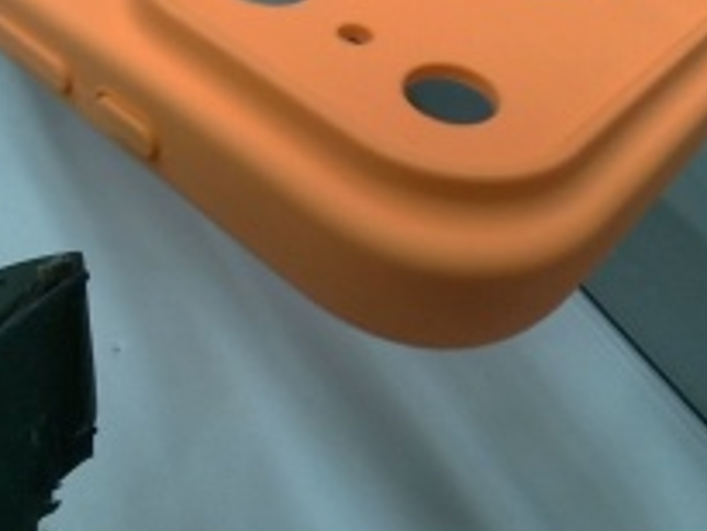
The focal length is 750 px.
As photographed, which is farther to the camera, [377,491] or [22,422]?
[377,491]

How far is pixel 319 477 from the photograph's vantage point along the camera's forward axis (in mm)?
137

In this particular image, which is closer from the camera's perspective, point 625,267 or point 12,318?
point 12,318

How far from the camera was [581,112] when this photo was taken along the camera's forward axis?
66 mm

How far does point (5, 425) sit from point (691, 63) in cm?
7.4

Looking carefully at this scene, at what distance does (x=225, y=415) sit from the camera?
14.2cm

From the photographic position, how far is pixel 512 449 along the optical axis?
14.5cm

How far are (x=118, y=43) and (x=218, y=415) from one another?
87 mm

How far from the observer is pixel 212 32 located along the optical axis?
0.07 metres

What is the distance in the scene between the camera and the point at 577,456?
5.76 inches

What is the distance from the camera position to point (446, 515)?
136mm

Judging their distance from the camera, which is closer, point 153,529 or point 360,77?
point 360,77

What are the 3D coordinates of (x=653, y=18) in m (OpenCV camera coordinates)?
(0.032, -0.026, 0.076)

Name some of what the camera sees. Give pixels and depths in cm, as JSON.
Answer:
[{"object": "case", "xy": [377, 29], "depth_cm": 7.0}]

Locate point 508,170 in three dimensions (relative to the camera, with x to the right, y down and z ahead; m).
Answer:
(0.013, -0.008, 0.061)

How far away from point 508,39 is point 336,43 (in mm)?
17

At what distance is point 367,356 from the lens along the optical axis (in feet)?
0.50

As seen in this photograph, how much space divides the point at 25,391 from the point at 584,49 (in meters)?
0.06
